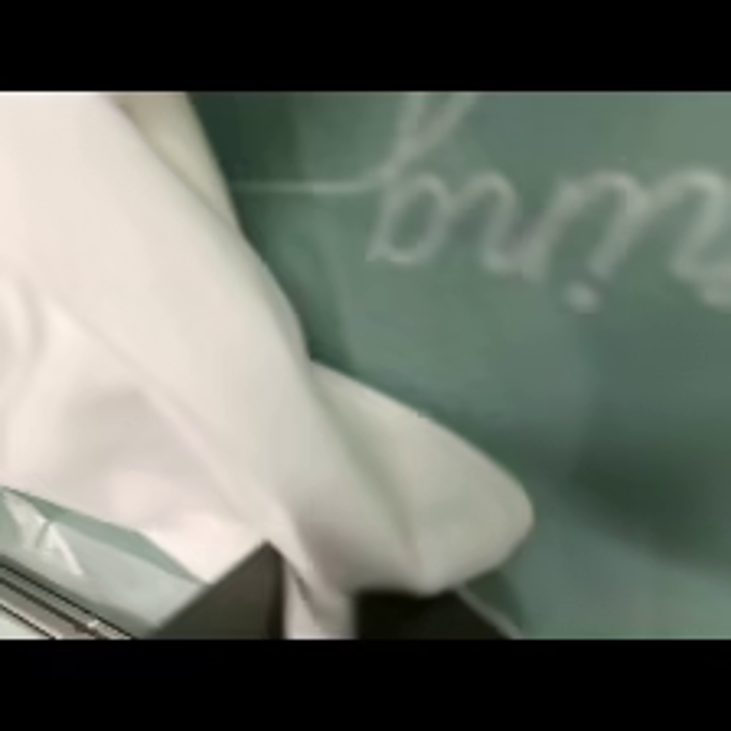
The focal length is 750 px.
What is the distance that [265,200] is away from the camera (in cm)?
15.6

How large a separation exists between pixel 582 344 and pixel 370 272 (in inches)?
1.71

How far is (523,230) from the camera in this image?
12.5 cm

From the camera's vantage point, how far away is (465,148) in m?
0.124

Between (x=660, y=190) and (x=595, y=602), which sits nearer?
(x=660, y=190)

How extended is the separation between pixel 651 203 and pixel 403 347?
56mm

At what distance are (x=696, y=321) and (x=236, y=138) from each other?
0.093m

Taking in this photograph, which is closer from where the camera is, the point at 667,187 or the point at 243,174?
the point at 667,187

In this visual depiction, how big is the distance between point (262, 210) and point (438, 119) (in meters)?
0.047

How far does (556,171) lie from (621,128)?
11 millimetres

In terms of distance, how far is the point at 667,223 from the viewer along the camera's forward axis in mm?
111

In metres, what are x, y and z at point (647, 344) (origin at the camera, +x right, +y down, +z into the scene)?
(0.054, -0.010, 0.123)

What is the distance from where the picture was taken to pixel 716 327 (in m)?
0.115

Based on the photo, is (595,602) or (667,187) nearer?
(667,187)

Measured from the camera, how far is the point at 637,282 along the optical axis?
0.118m

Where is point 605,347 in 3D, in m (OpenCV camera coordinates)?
(0.049, -0.010, 0.127)

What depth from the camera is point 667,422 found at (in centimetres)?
14.0

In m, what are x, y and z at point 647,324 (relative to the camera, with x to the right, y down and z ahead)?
(0.053, -0.013, 0.121)

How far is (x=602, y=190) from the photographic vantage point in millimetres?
114

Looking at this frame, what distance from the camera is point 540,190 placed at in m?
0.120
